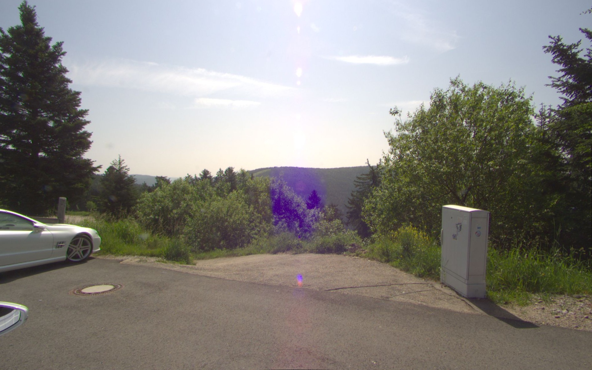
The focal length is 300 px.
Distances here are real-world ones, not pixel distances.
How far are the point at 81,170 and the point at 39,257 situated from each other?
14620 mm

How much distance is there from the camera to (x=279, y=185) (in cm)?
1964

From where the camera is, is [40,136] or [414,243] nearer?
[414,243]

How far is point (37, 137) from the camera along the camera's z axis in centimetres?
1605

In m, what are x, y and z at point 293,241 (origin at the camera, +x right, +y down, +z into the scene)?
(-0.08, 1.54, 9.46)

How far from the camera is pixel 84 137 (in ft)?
59.5

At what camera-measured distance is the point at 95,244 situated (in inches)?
296

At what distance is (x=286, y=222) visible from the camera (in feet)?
59.8

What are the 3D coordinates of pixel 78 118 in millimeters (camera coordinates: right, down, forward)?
(-12962, -4142, 18032)

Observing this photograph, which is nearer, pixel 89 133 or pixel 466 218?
pixel 466 218

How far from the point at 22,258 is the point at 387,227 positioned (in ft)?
38.2

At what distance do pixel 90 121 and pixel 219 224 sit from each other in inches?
423

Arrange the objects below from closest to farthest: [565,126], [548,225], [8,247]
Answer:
[8,247]
[565,126]
[548,225]

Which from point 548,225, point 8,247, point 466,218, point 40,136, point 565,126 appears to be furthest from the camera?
point 40,136

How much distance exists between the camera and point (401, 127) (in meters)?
10.3

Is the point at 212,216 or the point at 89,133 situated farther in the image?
the point at 89,133

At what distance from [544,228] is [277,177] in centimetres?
1379

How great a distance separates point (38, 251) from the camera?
6.01m

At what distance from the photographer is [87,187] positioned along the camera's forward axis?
1829 centimetres

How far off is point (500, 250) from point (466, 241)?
60.6 inches

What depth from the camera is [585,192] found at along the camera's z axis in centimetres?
854

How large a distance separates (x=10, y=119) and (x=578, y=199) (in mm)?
24149

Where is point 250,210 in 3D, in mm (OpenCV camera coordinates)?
(-2569, 1055, 16872)
